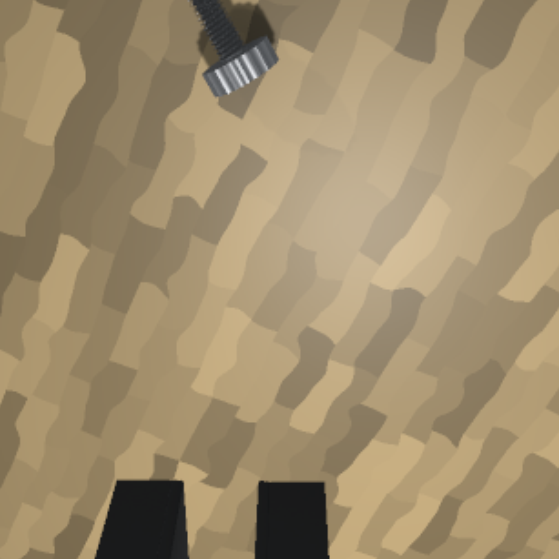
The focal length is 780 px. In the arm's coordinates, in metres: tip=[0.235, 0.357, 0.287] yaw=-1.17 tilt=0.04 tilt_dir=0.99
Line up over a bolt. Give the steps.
Bolt: at (230, 46)
Where the gripper would land: (280, 99)
Offset right in the image ≈ -0.025 m
Offset up in the image ≈ 0.031 m
Image right, in the arm's axes = (cos(yaw), sin(yaw)) = (cos(-1.17), sin(-1.17)) = (0.390, -0.921)
Image up, in the arm's axes = (-sin(yaw), cos(yaw)) = (0.921, 0.390)
Move = offset right × image right + offset up × image up = -0.025 × (0.390, -0.921) + 0.031 × (0.921, 0.390) = (0.019, 0.035) m
New position = tip + move = (0.235, 0.357) + (0.019, 0.035) = (0.254, 0.392) m
Distance to move = √(0.019² + 0.035²) = 0.040 m
Lined up before the move (within 0.02 m)? 0.040 ≥ 0.02, so no
